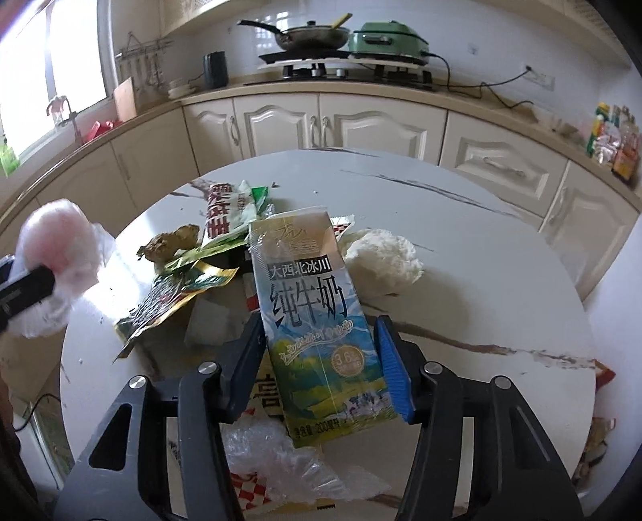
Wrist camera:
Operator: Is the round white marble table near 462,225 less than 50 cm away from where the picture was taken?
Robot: yes
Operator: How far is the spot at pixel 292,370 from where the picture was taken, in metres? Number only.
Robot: 0.097
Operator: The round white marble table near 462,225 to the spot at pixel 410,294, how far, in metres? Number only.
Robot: 0.124
